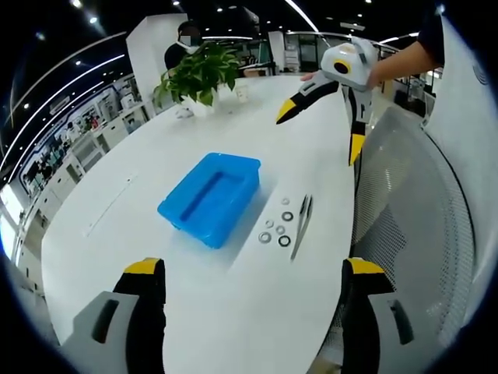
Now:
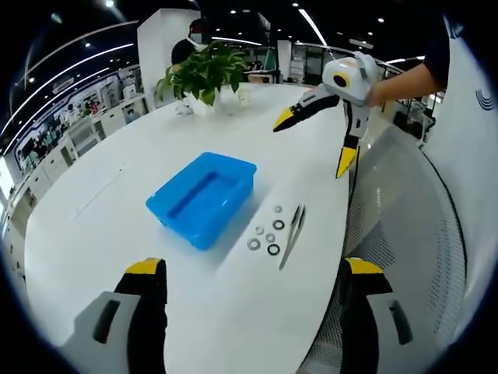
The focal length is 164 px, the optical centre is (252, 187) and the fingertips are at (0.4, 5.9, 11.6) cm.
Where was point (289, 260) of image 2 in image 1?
[300, 250]
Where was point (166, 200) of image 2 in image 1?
[177, 204]
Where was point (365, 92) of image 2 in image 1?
[366, 76]
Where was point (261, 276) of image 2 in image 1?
[273, 269]
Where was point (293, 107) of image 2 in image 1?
[294, 97]
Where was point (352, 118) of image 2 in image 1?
[355, 104]
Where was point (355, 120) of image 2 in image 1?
[360, 106]
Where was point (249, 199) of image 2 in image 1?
[256, 194]
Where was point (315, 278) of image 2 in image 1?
[327, 266]
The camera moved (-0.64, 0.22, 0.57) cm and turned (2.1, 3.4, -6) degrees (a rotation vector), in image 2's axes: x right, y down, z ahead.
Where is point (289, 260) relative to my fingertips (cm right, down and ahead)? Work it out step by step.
Same point in image 1: (300, 250)
Lens distortion: small
Without the rotation = (300, 250) rotated by (-2.1, -3.4, 6) degrees = (283, 260)
Shift in x = 283 - 289 = -6 px, too small to triangulate
Depth ≈ 21.1 cm
Right of the camera ≈ 5.3 cm
Down from the camera ≈ 10.2 cm
Offset = (right, down, depth) - fingertips = (5.3, 10.2, 21.1) - (0.4, 5.9, 11.6) = (4.9, 4.3, 9.5) cm
Would the fingertips close on that exact spot? no
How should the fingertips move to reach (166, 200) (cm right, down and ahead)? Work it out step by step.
Same point in image 1: (177, 204)
Lens distortion: small
Without the rotation = (177, 204) rotated by (-2.1, -3.4, 6) degrees = (163, 202)
Shift in x = 163 - 166 = -3 px, too small to triangulate
Depth ≈ 25.9 cm
Right of the camera ≈ -15.0 cm
Down from the camera ≈ 2.2 cm
Offset = (right, down, depth) - fingertips = (-15.0, 2.2, 25.9) - (0.4, 5.9, 11.6) = (-15.4, -3.7, 14.3) cm
Would the fingertips close on that exact spot? no
